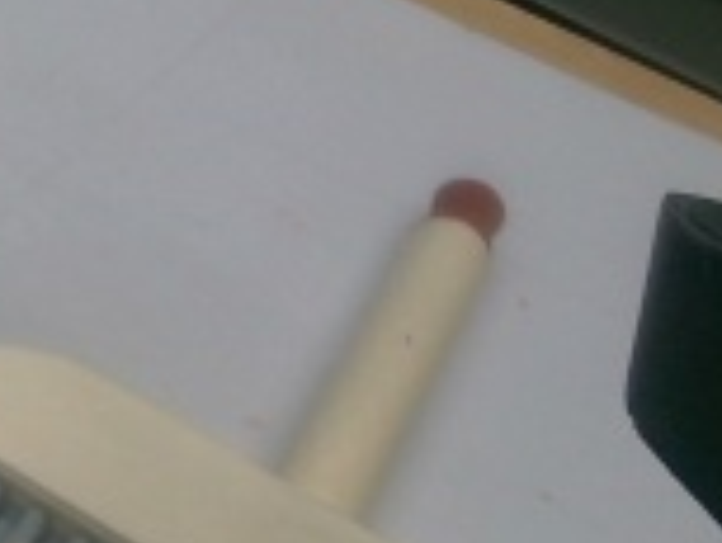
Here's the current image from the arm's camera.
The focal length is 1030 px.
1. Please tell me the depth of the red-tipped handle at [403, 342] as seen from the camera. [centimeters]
28.0 cm
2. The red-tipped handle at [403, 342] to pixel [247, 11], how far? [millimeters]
171 mm
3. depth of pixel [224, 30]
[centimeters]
37.3 cm
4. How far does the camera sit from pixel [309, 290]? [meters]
0.284 m
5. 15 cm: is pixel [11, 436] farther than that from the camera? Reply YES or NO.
YES
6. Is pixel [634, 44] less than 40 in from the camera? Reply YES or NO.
NO
